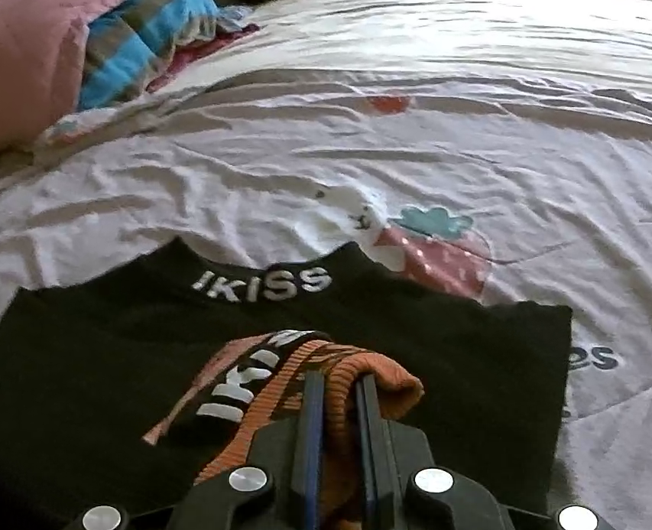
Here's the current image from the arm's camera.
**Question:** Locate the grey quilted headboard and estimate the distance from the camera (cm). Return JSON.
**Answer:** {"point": null, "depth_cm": null}

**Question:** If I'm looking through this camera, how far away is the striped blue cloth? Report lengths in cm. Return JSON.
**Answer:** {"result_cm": 68.9}

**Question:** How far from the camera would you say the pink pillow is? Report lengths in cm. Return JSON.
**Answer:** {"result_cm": 53.0}

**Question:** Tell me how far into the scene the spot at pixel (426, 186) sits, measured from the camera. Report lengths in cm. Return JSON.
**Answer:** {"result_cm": 37.4}

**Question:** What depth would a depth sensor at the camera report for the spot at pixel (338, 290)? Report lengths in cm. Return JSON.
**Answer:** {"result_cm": 29.1}

